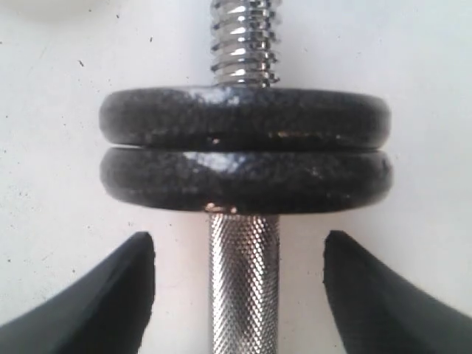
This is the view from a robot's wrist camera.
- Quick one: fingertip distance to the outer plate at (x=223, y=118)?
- About 2.2 in
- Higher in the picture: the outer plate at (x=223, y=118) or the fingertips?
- The outer plate at (x=223, y=118)
